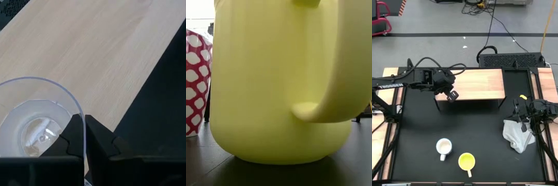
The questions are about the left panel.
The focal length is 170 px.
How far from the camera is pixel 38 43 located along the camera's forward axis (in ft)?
0.717

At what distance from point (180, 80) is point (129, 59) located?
0.712 feet

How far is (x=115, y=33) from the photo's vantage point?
0.778 ft

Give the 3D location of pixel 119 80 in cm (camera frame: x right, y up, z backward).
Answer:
(3.2, 1.6, -21.9)

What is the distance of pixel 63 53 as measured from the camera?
0.721 feet

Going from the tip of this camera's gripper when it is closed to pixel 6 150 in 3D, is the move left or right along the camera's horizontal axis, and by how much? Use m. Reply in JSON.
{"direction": "left", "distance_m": 0.077}

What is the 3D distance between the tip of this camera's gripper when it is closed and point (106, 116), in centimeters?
9.7

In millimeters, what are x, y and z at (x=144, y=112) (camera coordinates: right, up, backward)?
(104, -40, -363)

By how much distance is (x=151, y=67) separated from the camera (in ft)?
0.754

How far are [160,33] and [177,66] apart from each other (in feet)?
0.599

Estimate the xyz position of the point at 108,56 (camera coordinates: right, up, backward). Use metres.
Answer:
(0.019, 0.049, -0.227)

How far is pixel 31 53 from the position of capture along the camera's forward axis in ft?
0.701

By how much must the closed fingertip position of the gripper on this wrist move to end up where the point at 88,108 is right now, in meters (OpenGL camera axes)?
(0.000, 0.002, -0.094)

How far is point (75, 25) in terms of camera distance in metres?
0.233

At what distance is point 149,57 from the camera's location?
0.233 meters

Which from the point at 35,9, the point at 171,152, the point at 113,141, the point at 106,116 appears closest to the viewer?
the point at 113,141

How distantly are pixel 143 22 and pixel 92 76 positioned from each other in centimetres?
11.0

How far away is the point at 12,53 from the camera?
209 millimetres

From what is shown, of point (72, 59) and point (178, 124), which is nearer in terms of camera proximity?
point (72, 59)

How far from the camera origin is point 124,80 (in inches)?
8.66

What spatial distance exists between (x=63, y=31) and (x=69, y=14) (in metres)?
0.029

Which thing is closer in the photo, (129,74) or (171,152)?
(129,74)

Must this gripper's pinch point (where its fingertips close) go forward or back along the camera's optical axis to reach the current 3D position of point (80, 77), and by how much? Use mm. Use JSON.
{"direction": "forward", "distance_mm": 104}

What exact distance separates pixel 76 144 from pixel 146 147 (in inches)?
12.20

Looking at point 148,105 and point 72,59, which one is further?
point 148,105

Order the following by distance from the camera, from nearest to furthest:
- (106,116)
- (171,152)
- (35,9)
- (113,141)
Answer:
(113,141) < (106,116) < (35,9) < (171,152)

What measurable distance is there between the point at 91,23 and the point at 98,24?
0.011m
